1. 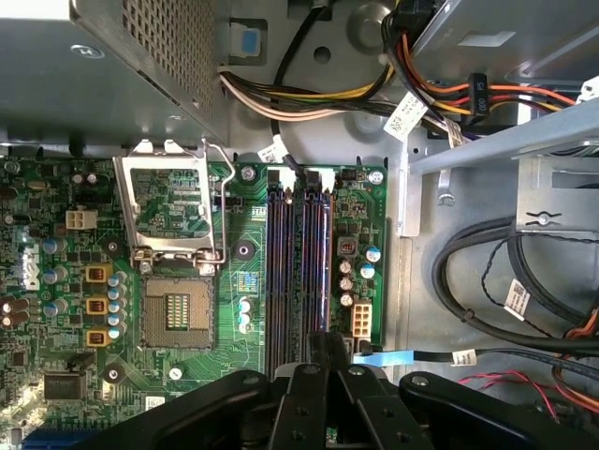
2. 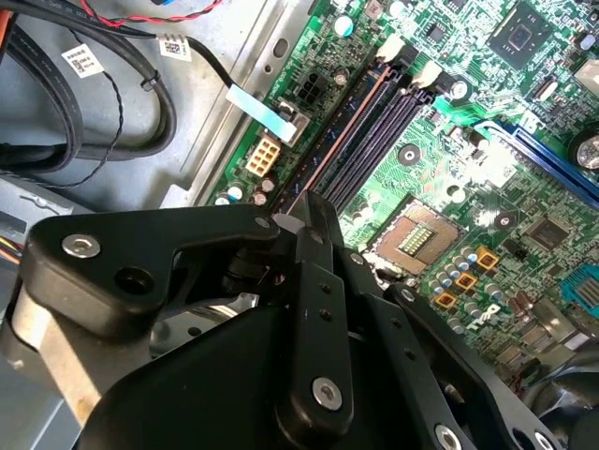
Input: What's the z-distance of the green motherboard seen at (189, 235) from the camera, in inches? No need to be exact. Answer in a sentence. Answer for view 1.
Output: The green motherboard seen at (189, 235) sits about 8 in away.
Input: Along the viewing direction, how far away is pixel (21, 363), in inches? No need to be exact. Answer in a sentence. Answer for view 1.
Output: It's 8 in away.
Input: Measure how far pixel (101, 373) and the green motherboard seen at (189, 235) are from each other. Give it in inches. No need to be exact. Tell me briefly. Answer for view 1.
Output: 4 in or so.
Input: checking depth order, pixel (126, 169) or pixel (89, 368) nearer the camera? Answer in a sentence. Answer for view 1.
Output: The nearer one is pixel (126, 169).
